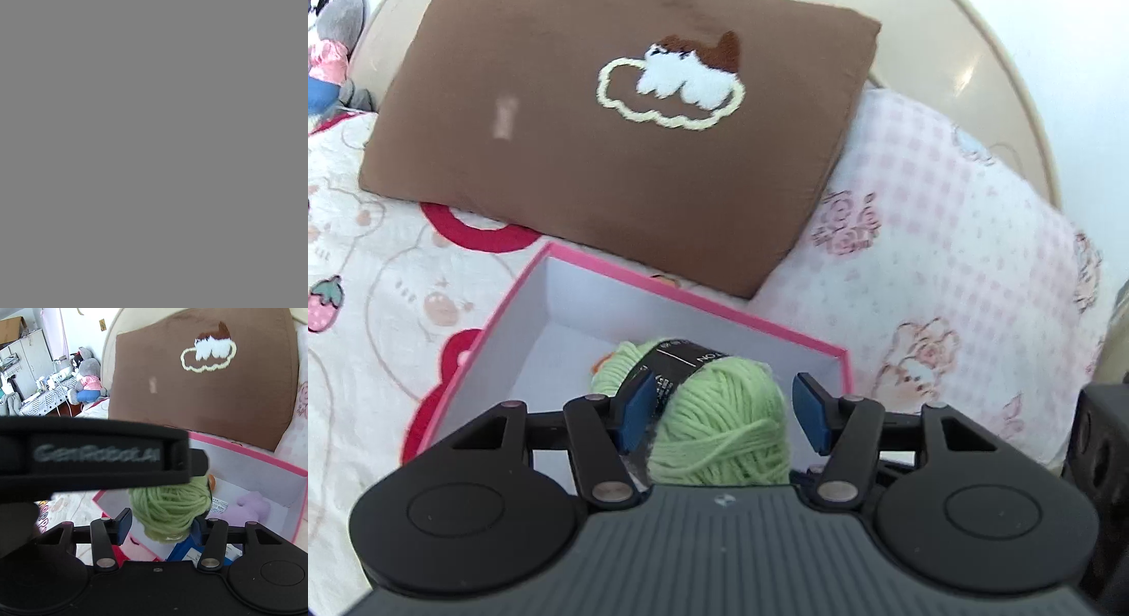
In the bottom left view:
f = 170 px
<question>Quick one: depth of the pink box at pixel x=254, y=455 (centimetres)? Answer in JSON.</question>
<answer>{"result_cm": 22.3}</answer>
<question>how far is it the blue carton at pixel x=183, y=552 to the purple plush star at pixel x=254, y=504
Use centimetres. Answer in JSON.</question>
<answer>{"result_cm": 13.8}</answer>
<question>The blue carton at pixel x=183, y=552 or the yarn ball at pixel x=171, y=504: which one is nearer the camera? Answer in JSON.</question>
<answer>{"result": "yarn ball"}</answer>
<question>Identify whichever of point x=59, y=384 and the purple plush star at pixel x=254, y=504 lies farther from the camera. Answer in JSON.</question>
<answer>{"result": "point x=59, y=384"}</answer>
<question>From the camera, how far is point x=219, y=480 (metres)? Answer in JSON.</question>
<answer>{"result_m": 0.318}</answer>
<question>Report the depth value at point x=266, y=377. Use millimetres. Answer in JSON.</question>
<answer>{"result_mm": 241}</answer>
